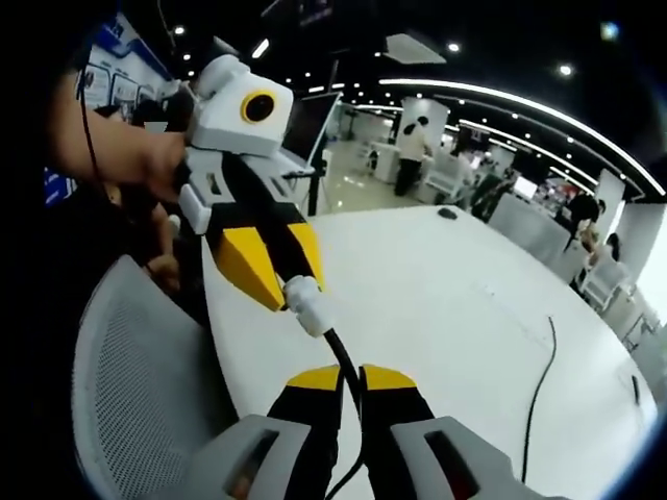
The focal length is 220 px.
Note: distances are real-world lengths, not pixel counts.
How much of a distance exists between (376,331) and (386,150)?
410.0 centimetres

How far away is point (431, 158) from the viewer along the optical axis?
305.5 centimetres

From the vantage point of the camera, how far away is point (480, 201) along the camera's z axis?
2.235 meters

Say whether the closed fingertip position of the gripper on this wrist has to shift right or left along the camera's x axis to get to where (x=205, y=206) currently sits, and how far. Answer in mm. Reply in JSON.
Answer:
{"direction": "left", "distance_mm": 80}

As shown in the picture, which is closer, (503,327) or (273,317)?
(273,317)

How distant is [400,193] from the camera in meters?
3.575

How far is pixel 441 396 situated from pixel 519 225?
103.0 centimetres

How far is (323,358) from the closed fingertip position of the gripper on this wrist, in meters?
0.191

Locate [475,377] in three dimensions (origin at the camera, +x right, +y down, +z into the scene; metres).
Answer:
(0.223, 0.201, 0.282)

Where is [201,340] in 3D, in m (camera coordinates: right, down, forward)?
(-0.230, 0.133, 0.288)

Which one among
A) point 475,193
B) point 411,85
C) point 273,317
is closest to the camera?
point 273,317

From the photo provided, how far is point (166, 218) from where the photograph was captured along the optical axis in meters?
0.661

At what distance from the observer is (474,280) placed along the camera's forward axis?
0.521 m

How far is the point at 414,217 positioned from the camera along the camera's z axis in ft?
2.692

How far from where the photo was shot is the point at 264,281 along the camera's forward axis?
104mm

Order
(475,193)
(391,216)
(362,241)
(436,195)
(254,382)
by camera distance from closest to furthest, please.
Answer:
(254,382) < (362,241) < (391,216) < (475,193) < (436,195)

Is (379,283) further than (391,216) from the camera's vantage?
No

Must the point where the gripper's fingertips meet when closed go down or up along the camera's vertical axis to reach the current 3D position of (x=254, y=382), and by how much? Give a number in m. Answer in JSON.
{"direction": "down", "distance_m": 0.103}

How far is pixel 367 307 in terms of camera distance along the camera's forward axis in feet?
1.295

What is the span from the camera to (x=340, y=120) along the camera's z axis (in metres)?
5.173

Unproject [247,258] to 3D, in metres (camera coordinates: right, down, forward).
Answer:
(-0.048, 0.000, 0.104)

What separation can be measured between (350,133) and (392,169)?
92.17 inches

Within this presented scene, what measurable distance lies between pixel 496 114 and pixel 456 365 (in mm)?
6106

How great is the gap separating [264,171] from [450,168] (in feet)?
10.061

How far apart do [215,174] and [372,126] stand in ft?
19.887

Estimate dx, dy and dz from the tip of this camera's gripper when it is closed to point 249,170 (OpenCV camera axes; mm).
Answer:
(-72, -126, 17)

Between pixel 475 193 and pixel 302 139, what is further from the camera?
pixel 475 193
